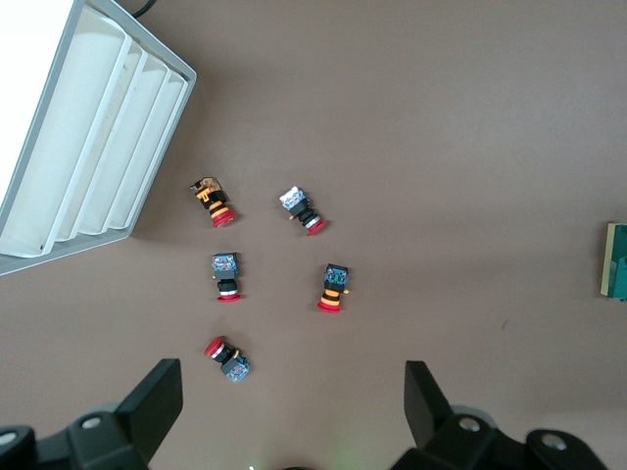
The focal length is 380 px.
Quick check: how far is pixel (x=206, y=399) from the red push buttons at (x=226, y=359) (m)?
Around 0.101 m, point to point.
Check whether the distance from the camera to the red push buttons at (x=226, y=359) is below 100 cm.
yes
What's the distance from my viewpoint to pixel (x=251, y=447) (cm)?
I'd say 68.5 cm.
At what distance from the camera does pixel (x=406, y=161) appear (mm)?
Close to 608 mm.
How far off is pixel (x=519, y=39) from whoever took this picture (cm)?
Maybe 58.0 cm.
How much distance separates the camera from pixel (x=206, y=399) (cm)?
Looks like 67.2 cm.
